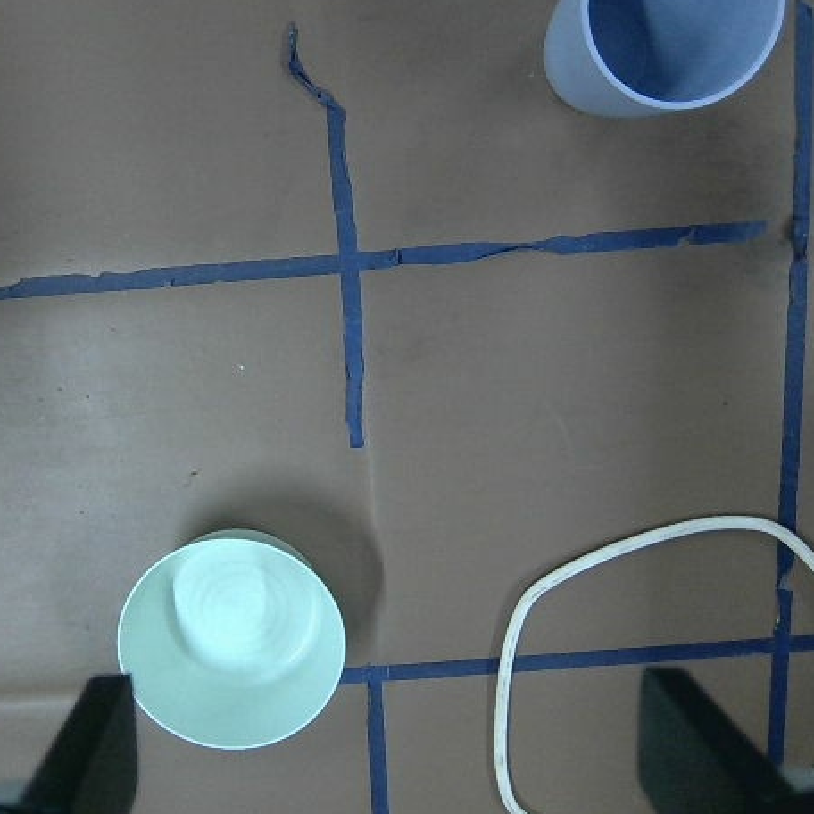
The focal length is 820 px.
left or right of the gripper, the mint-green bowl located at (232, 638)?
Left.
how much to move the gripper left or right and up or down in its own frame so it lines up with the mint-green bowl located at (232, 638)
Left 64 millimeters, then down 112 millimeters.
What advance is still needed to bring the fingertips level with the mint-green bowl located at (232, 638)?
Approx. 304 millimeters.
